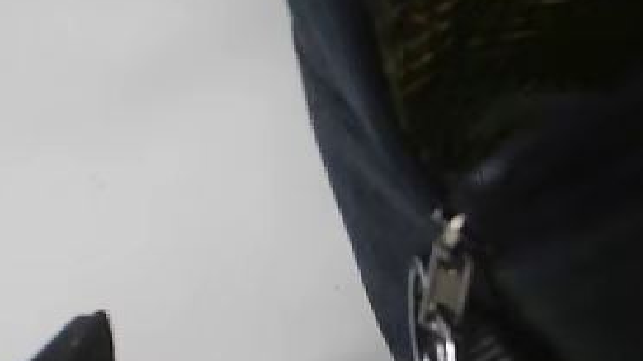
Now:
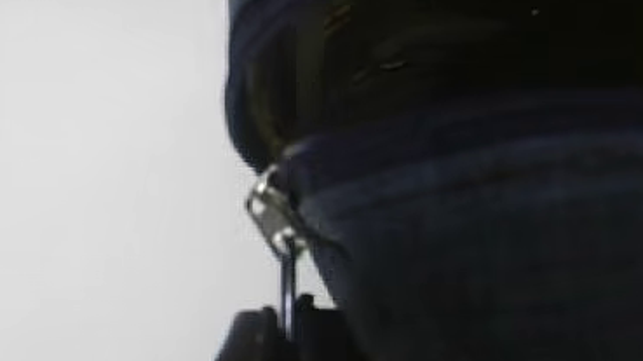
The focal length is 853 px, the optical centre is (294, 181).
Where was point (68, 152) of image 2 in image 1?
out of view
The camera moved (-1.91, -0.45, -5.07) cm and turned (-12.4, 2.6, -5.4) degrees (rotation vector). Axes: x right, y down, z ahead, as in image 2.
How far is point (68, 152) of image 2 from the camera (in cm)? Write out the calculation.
Match in image 1: out of view, so can't triangulate
Depth by eye ≈ 25.6 cm
